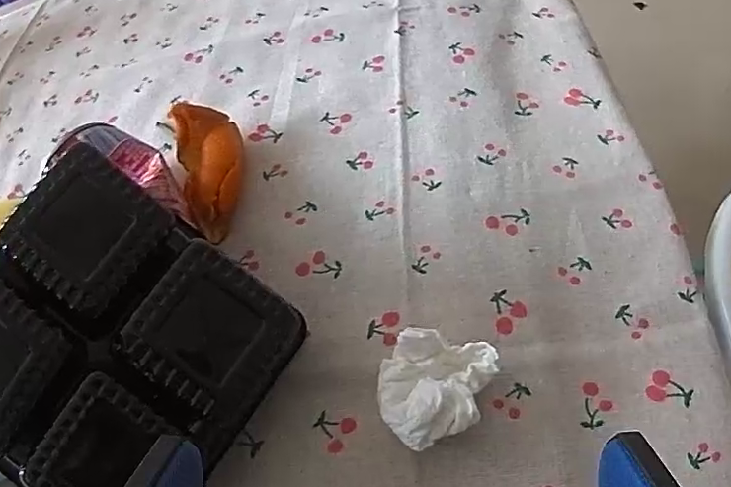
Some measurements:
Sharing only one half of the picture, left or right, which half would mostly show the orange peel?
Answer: left
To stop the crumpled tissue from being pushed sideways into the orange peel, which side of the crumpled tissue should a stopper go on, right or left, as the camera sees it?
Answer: left
